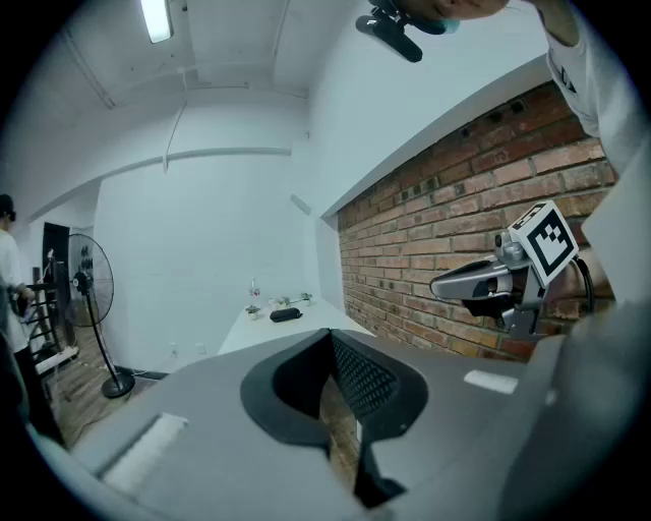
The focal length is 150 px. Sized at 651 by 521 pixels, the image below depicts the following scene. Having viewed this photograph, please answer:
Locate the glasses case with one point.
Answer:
[285, 314]

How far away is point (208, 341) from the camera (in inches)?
38.87

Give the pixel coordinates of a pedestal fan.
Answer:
(94,294)

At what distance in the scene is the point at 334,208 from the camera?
41.46 inches

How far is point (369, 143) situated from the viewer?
0.542 metres

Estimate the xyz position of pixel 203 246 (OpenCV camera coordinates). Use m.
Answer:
(-0.980, -0.083, 1.024)

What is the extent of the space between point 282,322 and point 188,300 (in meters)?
0.898

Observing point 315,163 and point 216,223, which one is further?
point 315,163

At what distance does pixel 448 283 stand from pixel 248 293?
1.294m

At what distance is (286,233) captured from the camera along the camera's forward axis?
1289 mm

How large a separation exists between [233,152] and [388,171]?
1353 mm

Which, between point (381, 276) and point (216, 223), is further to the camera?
point (216, 223)

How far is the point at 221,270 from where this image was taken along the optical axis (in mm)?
1074

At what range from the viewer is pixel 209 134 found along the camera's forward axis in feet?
3.130

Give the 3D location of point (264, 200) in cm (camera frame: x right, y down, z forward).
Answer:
(-53.5, -48.6, 122.2)

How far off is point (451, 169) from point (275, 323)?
3.269 feet

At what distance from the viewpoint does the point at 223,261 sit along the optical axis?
42.63 inches

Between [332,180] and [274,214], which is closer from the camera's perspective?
[332,180]

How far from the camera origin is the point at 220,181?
3.505 feet
